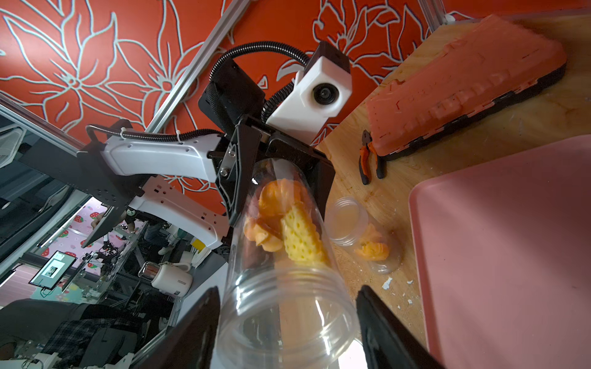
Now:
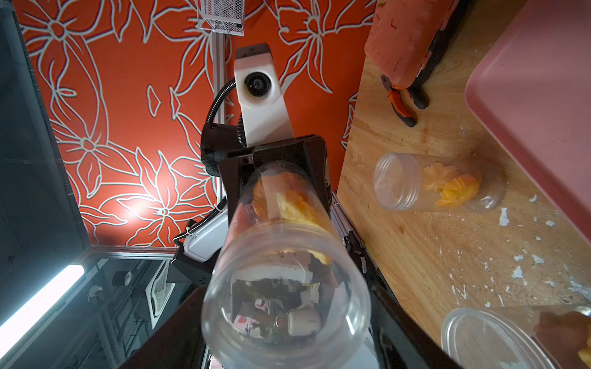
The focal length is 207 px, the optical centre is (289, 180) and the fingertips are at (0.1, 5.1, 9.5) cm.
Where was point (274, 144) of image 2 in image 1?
[293, 141]
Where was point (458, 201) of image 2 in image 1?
[369, 258]
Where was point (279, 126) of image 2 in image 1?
[306, 130]
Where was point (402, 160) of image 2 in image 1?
[360, 211]
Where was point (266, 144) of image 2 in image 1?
[286, 135]
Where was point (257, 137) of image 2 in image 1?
[281, 124]
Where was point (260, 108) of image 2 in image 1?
[310, 111]
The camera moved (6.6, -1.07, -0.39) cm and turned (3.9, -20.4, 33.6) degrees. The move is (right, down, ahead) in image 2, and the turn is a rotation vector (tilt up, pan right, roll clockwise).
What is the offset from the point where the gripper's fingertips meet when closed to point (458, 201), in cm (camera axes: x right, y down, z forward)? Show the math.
In image 1: (369, 258)
Lens distortion: small
With the camera's turn undone = (369, 258) rotated by (-3.9, 20.4, -33.6) degrees = (521, 197)
Parallax in x = 521 − 458 = 63 px
Pixels from centre = 521 − 289 = 232 px
Depth = (focal length × move right − pixels from centre × move ahead) / parallax = (207 × 6.6 − 232 × (-0.39)) / 63 = (1366.2 − (-90.48)) / 63 = 1456.68 / 63 = 23.1 cm
Right of the camera ≈ 18.9 cm
Down from the camera ≈ 2.2 cm
Offset = (right, down, depth) − fingertips = (18.9, 2.2, 23.1) − (0.1, 5.1, 9.5) = (18.8, -2.9, 13.6) cm
Between the fingers? no
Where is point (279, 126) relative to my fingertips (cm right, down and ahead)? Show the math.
In image 1: (306, 130)
Lens distortion: small
With the camera's turn undone = (306, 130) rotated by (-3.9, 20.4, -33.6) degrees = (351, 118)
Parallax in x = 351 − 279 = 72 px
Pixels from centre = 351 − 289 = 62 px
Depth = (focal length × move right − pixels from centre × move ahead) / parallax = (207 × 6.6 − 62 × (-0.39)) / 72 = (1366.2 − (-24.18)) / 72 = 1390.38 / 72 = 19.3 cm
Right of the camera ≈ -1.0 cm
Down from the camera ≈ -4.6 cm
Offset = (right, down, depth) − fingertips = (-1.0, -4.6, 19.3) − (0.1, 5.1, 9.5) = (-1.1, -9.7, 9.8) cm
Between the fingers? no
